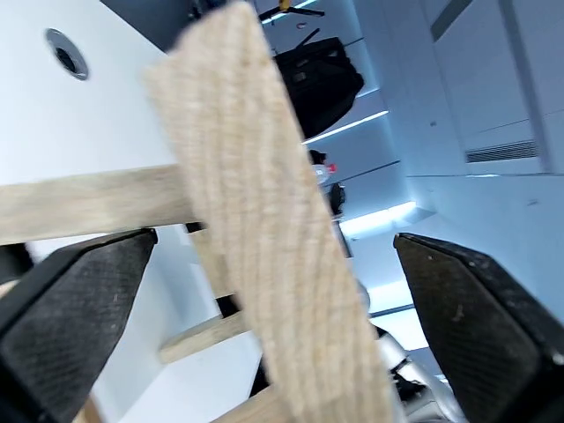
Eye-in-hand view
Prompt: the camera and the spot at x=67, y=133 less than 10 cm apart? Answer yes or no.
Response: no

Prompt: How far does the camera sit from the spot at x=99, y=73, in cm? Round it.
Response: 36 cm

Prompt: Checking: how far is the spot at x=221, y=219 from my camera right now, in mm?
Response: 72 mm

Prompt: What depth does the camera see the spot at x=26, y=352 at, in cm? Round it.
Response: 5 cm

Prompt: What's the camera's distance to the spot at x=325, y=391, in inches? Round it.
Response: 3 in

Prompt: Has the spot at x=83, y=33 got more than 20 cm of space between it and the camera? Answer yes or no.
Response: yes

